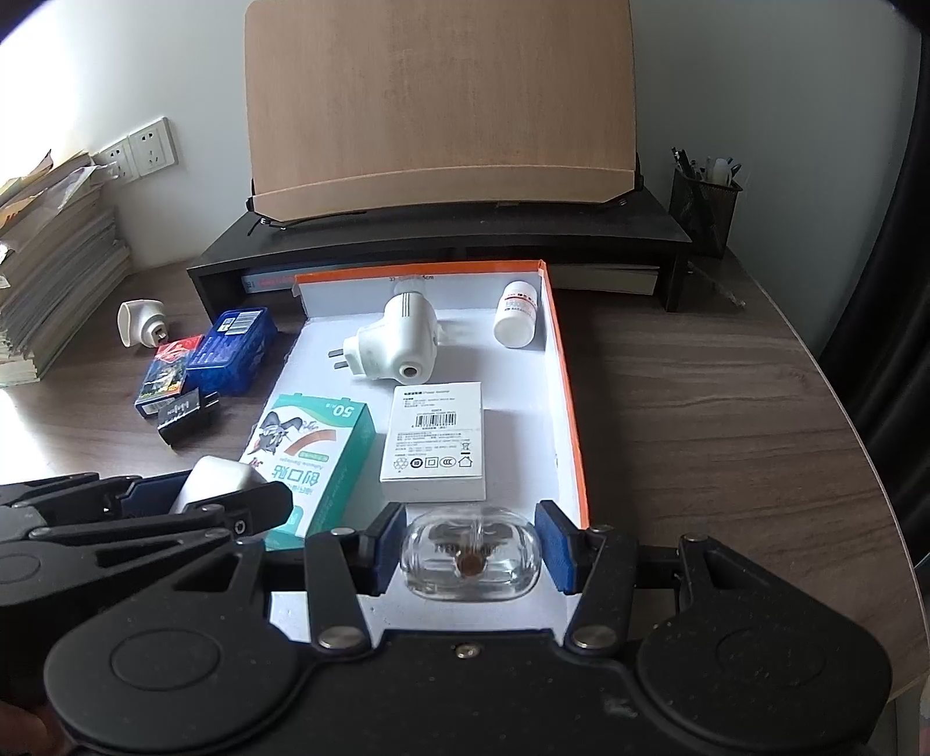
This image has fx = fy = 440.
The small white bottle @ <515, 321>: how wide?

Just about 1.3 in.

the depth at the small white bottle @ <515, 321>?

Somewhere near 12.9 in.

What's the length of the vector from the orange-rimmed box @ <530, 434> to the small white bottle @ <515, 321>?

Roughly 3.7 in in a straight line.

